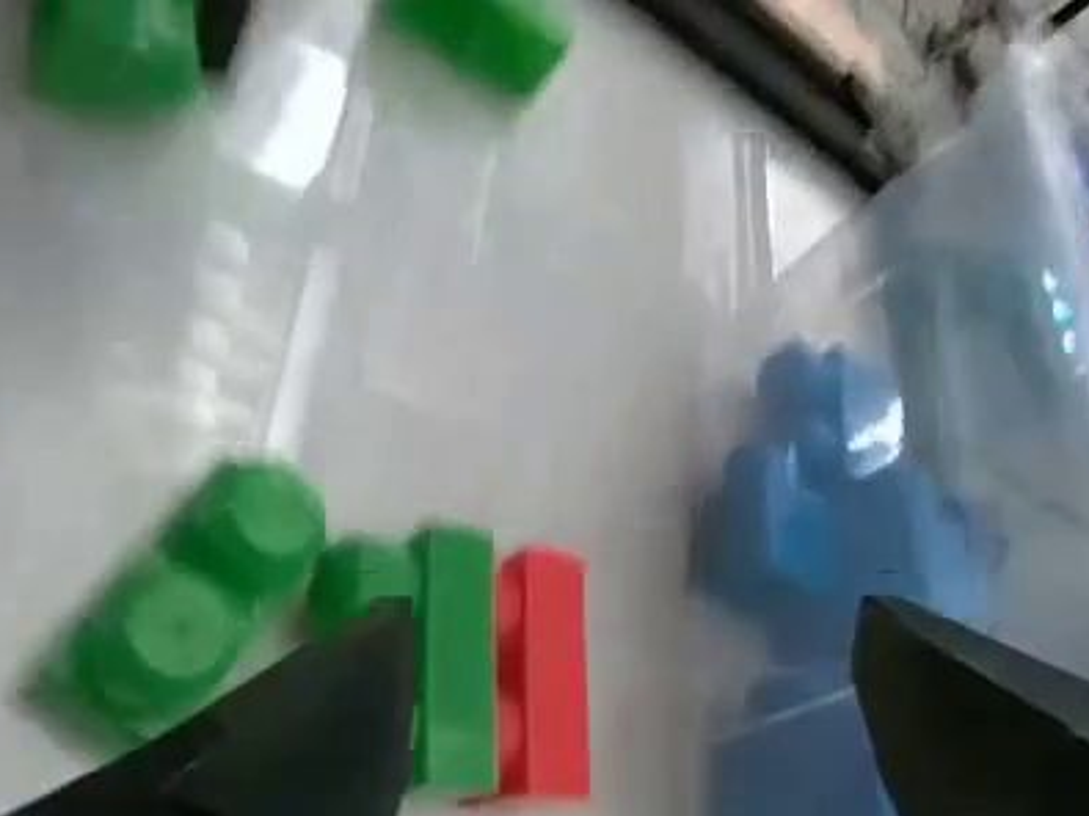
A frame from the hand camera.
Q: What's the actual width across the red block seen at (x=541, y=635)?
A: ~2.2 centimeters
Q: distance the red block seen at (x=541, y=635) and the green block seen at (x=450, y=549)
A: ~3.2 centimeters
